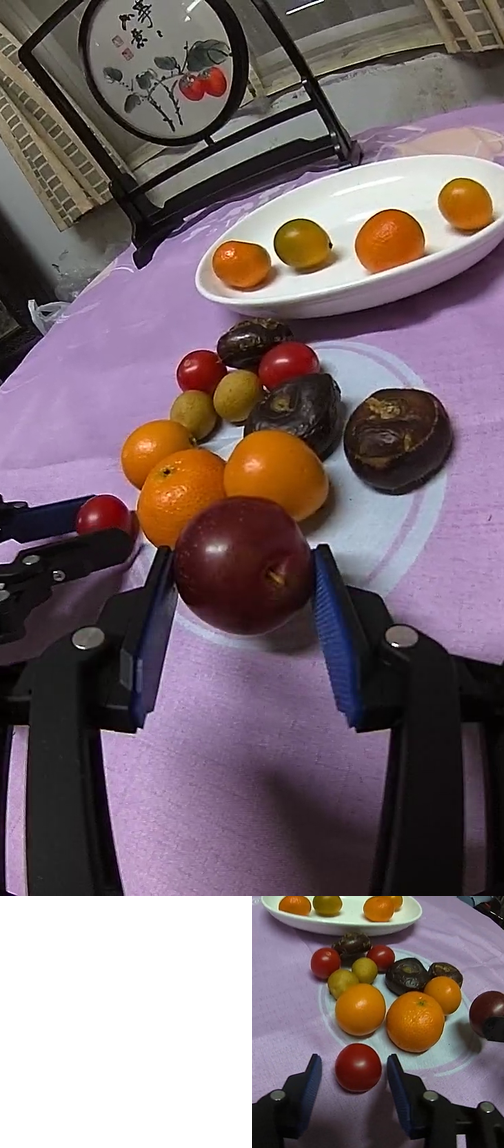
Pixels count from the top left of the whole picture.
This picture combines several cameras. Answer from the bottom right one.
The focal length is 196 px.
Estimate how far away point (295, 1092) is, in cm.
8.4
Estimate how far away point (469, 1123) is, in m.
0.060
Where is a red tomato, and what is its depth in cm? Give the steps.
Location: (358, 1071)
Endpoints: (334, 1068), (381, 1068)
Span in the image = 381 - 334 = 47 px
Actual span ≈ 2.8 cm
Depth = focal length × actual span / span in the image = 196 × 2.8 / 47 = 11.7 cm
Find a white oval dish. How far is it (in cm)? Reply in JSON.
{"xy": [322, 925], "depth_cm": 19.0}
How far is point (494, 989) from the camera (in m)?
0.207
